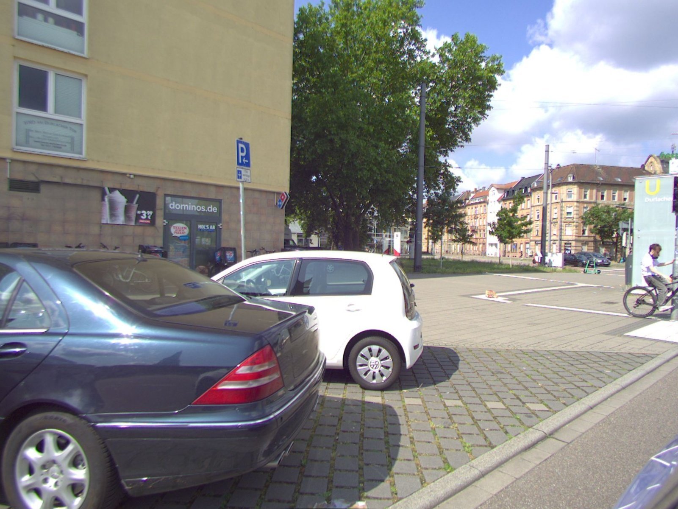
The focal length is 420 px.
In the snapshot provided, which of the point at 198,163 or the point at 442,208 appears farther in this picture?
the point at 442,208

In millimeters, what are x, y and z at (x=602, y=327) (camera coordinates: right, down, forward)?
(5306, 1417, 8674)

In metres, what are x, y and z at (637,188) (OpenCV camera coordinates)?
(10.81, -2.29, 15.54)

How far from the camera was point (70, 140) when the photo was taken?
1129cm

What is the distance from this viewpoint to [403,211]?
42.6m

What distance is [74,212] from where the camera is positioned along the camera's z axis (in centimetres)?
1129

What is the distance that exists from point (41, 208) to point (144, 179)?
276 centimetres

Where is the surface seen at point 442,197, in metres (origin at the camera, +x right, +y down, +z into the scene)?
(6.21, -3.28, 25.48)

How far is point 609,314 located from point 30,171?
49.3 feet

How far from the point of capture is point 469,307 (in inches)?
447

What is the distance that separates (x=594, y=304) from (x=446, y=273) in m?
9.83

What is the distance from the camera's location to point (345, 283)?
20.0ft

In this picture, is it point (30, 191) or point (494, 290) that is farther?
point (494, 290)

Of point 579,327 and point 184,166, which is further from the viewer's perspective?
point 184,166

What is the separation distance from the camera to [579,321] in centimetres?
938

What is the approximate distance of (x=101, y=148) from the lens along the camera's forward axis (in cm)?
1161

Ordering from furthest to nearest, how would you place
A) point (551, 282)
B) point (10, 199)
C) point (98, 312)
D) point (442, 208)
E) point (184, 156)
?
point (442, 208)
point (551, 282)
point (184, 156)
point (10, 199)
point (98, 312)

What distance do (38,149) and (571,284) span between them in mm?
20000

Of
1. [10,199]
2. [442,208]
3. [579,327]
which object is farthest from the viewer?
[442,208]

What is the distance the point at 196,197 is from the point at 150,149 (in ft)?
6.59

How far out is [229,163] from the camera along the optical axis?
1423 cm

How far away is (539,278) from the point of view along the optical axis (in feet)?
69.3

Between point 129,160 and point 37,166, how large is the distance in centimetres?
226
